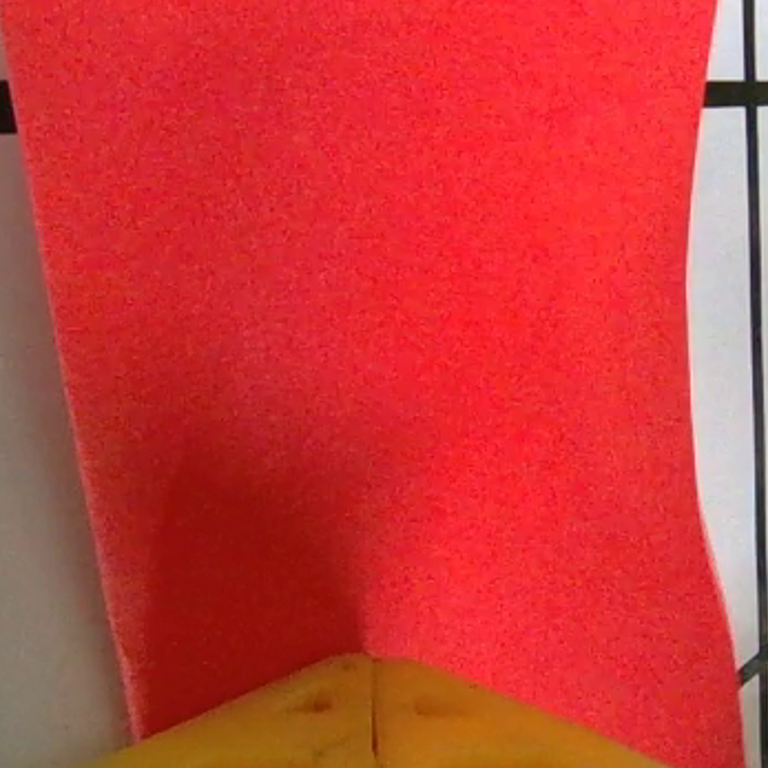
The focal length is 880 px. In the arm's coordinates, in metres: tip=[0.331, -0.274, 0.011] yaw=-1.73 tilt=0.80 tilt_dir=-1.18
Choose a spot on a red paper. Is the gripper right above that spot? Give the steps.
Red paper: pixel (361, 209)
Going straight down, the gripper lands at: (350, 698)
Gap right in the image ≈ -0.003 m
Gap up in the image ≈ 0.051 m
Image right, in the arm's axes = (cos(yaw), sin(yaw)) = (cos(-1.73), sin(-1.73)) = (-0.159, -0.987)
Image up, in the arm's axes = (-sin(yaw), cos(yaw)) = (0.987, -0.159)
Move = gap right * image right + gap up * image up = -0.003 * (-0.159, -0.987) + 0.051 * (0.987, -0.159) = (0.051, -0.005) m
Goal = tip + move = (0.331, -0.274) + (0.051, -0.005) = (0.382, -0.279) m
Length of the move = sqrt(0.051^2 + (-0.005)^2) = 0.051 m
Lined up (within 0.02 m)? 0.051 >= 0.02, so no
